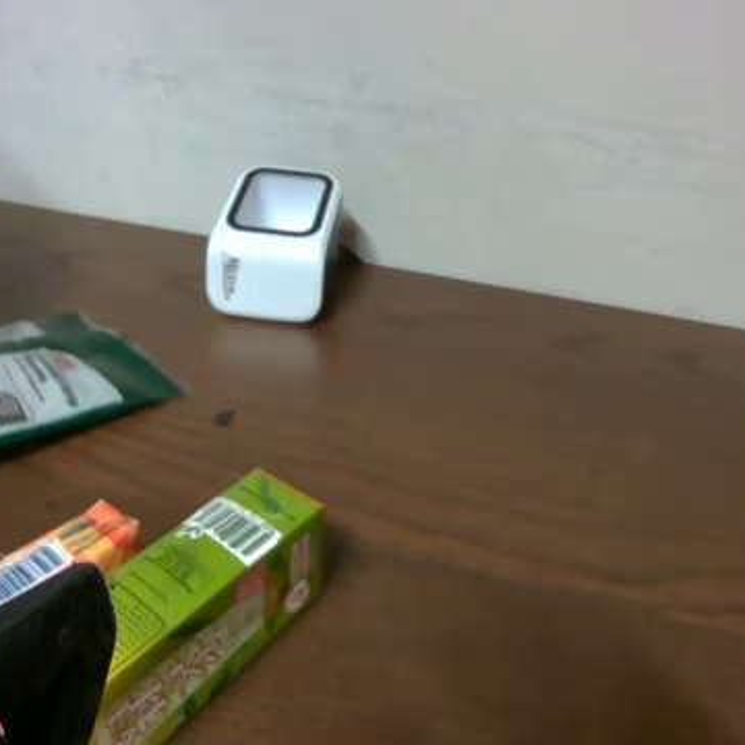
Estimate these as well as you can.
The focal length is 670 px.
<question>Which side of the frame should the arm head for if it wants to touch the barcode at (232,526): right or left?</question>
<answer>left</answer>
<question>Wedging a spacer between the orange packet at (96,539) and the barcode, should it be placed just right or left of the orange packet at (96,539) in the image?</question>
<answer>right</answer>
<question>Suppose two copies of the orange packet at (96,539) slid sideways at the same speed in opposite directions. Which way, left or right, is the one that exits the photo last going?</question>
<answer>right</answer>
